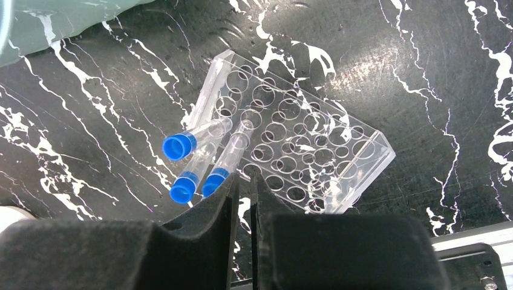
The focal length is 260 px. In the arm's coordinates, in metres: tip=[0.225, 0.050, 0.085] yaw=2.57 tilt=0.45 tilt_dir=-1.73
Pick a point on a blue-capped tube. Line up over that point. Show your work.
Blue-capped tube: pixel (180, 144)
Where the gripper would land: (262, 130)
Offset right in the image ≈ -0.030 m
Offset up in the image ≈ 0.024 m (as if seen from straight overhead; perspective puts the point's pixel below the landing spot)
Image right, in the arm's axes = (cos(yaw), sin(yaw)) = (cos(2.57), sin(2.57)) = (-0.841, 0.541)
Image up, in the arm's axes = (-sin(yaw), cos(yaw)) = (-0.541, -0.841)
Move = offset right × image right + offset up × image up = -0.030 × (-0.841, 0.541) + 0.024 × (-0.541, -0.841) = (0.012, -0.036) m
New position = tip + move = (0.225, 0.050) + (0.012, -0.036) = (0.237, 0.014) m
Distance to move = √(0.012² + (-0.036)²) = 0.038 m
Lined up before moving (within 0.02 m)? 0.038 ≥ 0.02, so no
